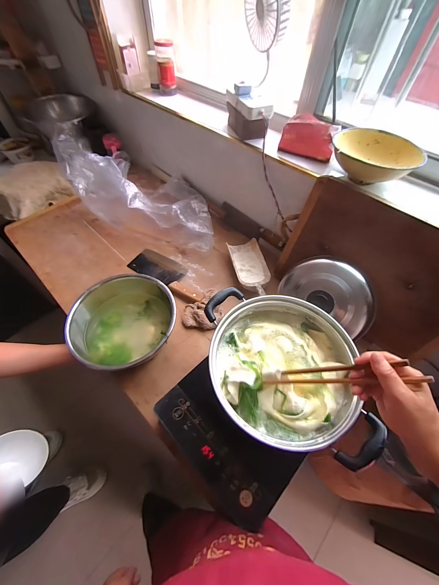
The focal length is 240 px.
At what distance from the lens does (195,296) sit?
702mm

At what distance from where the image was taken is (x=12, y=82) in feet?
3.843

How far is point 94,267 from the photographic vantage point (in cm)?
78.6

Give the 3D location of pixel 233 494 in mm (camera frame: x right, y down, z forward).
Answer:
(25, 361, 422)

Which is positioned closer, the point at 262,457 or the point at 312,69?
the point at 262,457

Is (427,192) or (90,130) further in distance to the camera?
(90,130)

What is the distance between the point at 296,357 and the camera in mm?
436

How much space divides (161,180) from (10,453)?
1035 millimetres

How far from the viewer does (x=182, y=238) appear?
836mm

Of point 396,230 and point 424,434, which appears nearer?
point 424,434

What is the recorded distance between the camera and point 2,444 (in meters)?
0.576

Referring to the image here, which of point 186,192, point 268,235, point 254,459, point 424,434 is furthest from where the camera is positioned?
point 186,192

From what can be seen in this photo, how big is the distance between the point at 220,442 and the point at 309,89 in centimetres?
87.8

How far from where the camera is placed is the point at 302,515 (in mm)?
1000

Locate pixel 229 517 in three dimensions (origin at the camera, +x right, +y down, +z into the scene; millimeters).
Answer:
(17, 394, 414)

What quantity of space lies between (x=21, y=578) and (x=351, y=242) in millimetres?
1500

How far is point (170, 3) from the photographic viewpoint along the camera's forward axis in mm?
863

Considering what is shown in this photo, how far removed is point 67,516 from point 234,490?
3.161 feet

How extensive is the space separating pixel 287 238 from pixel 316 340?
0.337m

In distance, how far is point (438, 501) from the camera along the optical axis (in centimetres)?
23.6

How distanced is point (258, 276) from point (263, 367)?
352mm

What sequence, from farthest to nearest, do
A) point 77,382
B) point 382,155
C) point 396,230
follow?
point 77,382, point 382,155, point 396,230

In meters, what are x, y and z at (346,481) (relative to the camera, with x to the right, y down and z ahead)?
(0.419, 0.622, 0.779)
